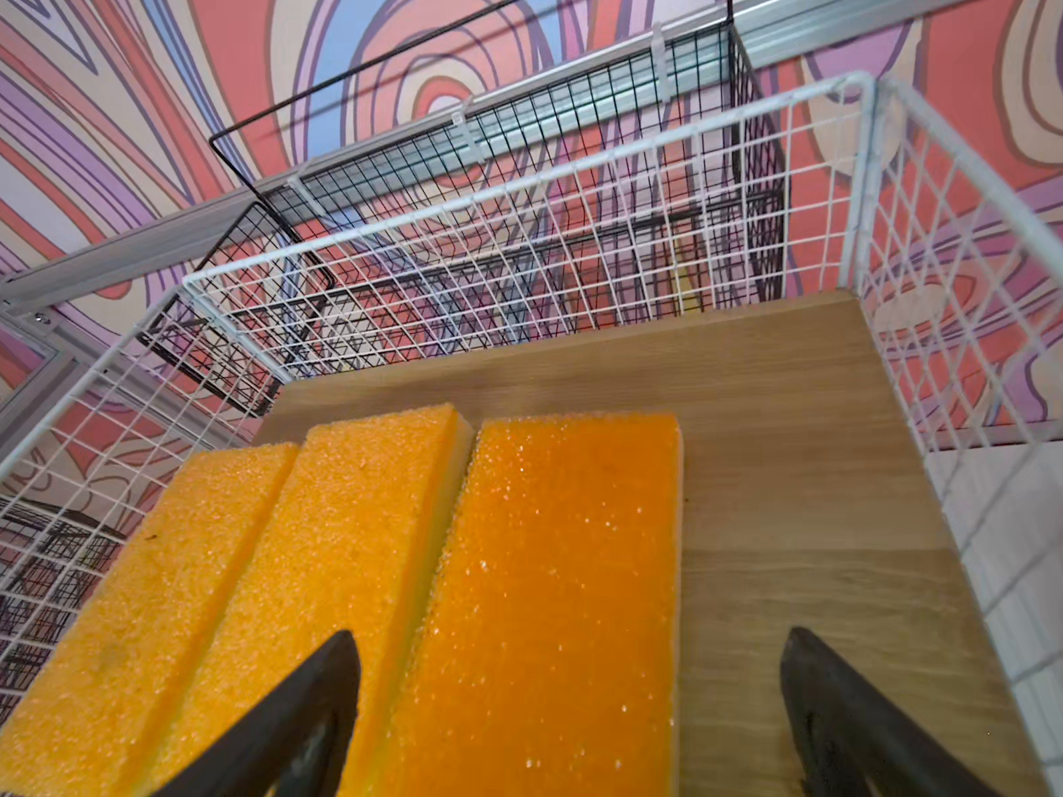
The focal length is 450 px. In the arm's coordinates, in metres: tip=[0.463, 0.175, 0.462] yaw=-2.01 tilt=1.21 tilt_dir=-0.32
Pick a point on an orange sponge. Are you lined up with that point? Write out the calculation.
Orange sponge: pixel (533, 709)
Spot straight below the gripper: (589, 672)
Error right in the picture ≈ -0.014 m
Error up in the picture ≈ -0.007 m
Picture right, in the arm's axes = (cos(yaw), sin(yaw)) = (cos(-2.01), sin(-2.01)) = (-0.425, -0.905)
Picture up, in the arm's axes = (-sin(yaw), cos(yaw)) = (0.905, -0.425)
Move = error right × picture right + error up × picture up = -0.014 × (-0.425, -0.905) + (-0.007) × (0.905, -0.425) = (0.000, 0.016) m
Goal = tip + move = (0.463, 0.175) + (0.000, 0.016) = (0.463, 0.191) m
Distance to move = √(0.000² + 0.016²) = 0.016 m
Lined up (within 0.02 m)? 0.016 < 0.02, so yes
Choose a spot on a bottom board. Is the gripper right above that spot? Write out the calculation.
Bottom board: pixel (818, 545)
Spot straight below the gripper: (589, 672)
Error right in the picture ≈ 0.061 m
Error up in the picture ≈ 0.028 m
Picture right, in the arm's axes = (cos(yaw), sin(yaw)) = (cos(-2.01), sin(-2.01)) = (-0.425, -0.905)
Picture up, in the arm's axes = (-sin(yaw), cos(yaw)) = (0.905, -0.425)
Move = error right × picture right + error up × picture up = 0.061 × (-0.425, -0.905) + 0.028 × (0.905, -0.425) = (-0.001, -0.067) m
Goal = tip + move = (0.463, 0.175) + (-0.001, -0.067) = (0.462, 0.108) m
Distance to move = √((-0.001)² + (-0.067)²) = 0.067 m
Lined up (within 0.02 m)? 0.067 ≥ 0.02, so no
